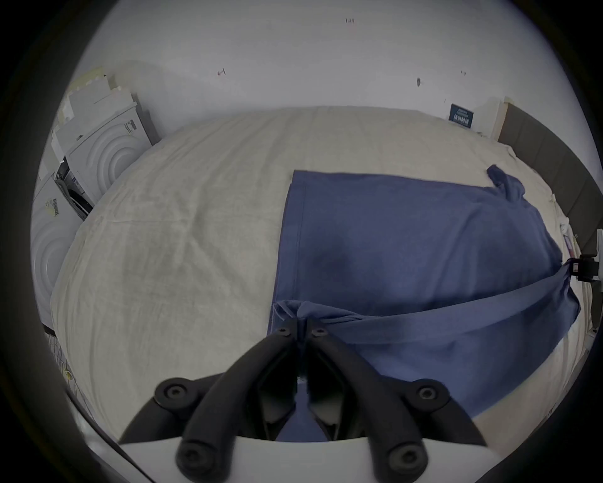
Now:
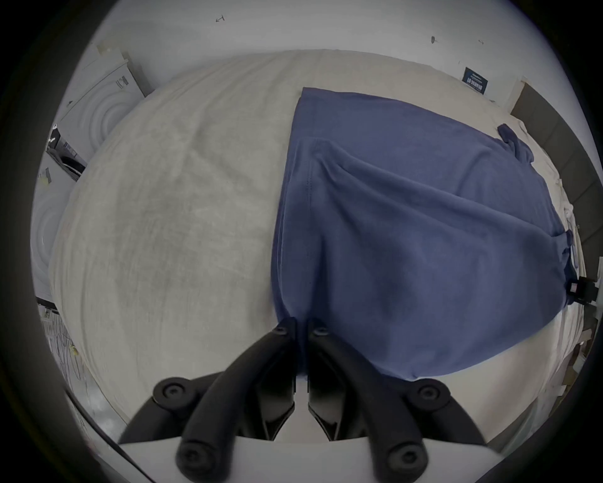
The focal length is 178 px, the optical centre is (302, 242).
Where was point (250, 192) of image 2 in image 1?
[245, 296]
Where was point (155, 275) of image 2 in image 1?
[165, 355]
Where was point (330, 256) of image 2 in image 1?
hidden
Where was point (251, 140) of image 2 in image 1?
[245, 236]
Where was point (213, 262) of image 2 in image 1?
[216, 356]
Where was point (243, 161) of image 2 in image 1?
[239, 260]
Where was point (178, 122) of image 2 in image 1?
[179, 195]
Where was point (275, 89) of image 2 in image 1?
[269, 169]
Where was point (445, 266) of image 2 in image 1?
[420, 355]
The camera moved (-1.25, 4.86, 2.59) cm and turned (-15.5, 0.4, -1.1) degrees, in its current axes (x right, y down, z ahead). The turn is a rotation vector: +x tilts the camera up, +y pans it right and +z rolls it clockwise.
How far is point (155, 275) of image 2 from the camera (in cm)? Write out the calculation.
In image 1: (165, 355)
Lens distortion: too large to triangulate
Depth ~ 12.3 cm
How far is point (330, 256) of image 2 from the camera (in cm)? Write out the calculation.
In image 1: hidden, so can't triangulate
Depth ~ 11.9 cm
